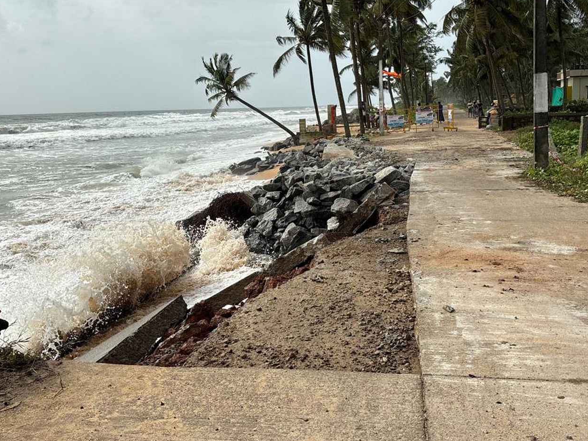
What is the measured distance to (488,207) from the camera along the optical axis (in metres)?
7.04

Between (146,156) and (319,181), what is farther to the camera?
(146,156)

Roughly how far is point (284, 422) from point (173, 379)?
0.76 metres

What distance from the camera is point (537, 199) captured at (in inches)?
293

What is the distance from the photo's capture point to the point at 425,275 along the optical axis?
14.5ft

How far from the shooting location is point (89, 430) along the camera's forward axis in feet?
8.17

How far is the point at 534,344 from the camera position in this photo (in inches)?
122

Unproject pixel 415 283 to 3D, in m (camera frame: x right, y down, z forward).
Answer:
(0.96, 0.49, 4.25)

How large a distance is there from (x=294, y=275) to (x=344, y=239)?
1236 mm

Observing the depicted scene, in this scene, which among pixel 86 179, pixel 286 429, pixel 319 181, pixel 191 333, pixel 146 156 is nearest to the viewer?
pixel 286 429

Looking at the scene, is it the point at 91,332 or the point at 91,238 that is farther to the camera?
the point at 91,238

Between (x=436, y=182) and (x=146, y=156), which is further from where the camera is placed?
(x=146, y=156)

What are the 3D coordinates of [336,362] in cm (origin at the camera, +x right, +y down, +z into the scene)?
(25, 84, 322)

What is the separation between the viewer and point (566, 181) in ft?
27.1

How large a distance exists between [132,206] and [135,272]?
7732 millimetres

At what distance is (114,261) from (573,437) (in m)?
4.95

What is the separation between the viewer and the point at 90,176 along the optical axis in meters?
20.2

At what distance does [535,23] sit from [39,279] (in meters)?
9.52

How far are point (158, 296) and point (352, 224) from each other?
306cm

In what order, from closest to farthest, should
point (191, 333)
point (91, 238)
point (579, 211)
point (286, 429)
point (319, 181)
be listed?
point (286, 429), point (191, 333), point (579, 211), point (91, 238), point (319, 181)

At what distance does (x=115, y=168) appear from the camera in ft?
73.7

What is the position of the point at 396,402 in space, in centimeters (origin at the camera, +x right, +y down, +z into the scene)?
(49, 87, 259)

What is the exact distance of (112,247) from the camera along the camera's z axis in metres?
6.75
